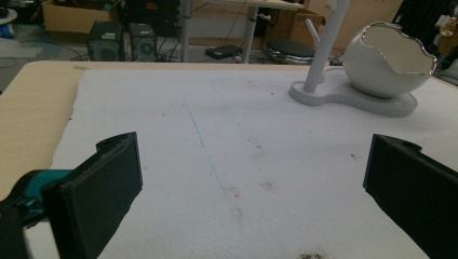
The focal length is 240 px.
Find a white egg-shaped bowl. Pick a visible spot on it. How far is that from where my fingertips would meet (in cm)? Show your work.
Where the fingertips would meet: at (249, 145), depth ~ 11.4 cm
White egg-shaped bowl: at (400, 57), depth ~ 42.1 cm
Forward = object depth - fingertip depth = 42.1 - 11.4 = 30.7 cm
Right of the fingertips ~ 30.0 cm
Down from the fingertips ~ -13.8 cm
Total distance = sqrt(forward**2 + right**2 + down**2) = sqrt(30.7**2 + 30.0**2 + (-13.8)**2) = 45.1 cm
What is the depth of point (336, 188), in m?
0.232
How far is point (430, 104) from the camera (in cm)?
45.7
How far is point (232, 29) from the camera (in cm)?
198.9
